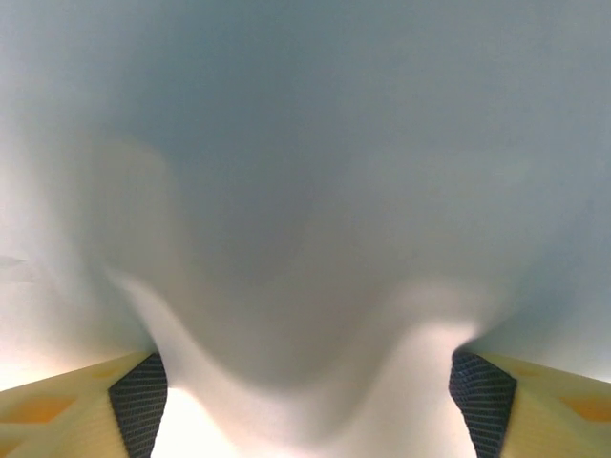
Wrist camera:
What's the distance to the point at (178, 381) from the camera position, in cm? Use a full sentence. -> The point at (178, 381) lies at roughly 9.7 centimetres from the camera.
What's the distance to the point at (201, 404) from the camera position, in cm? Use a full sentence. -> The point at (201, 404) lies at roughly 10.1 centimetres from the camera.
What's the distance to the point at (121, 321) from the camera position, in cm? Use a full sentence. -> The point at (121, 321) lies at roughly 8.8 centimetres from the camera.
What's the distance to the point at (362, 145) from the camera position, in cm? Use a full sentence. -> The point at (362, 145) lies at roughly 6.8 centimetres from the camera.
What's the distance to the point at (451, 105) from the camera position, in cm? Use a full sentence. -> The point at (451, 105) lies at roughly 6.5 centimetres from the camera.
What's the distance to the point at (520, 76) from the camera position, in cm? Use a full sentence. -> The point at (520, 76) lies at roughly 6.3 centimetres from the camera.
Estimate the true distance between the point at (362, 145) and the point at (201, 404). [cm] Use a full sentence. -> As the crow flies, the point at (362, 145) to the point at (201, 404) is 8.0 centimetres.
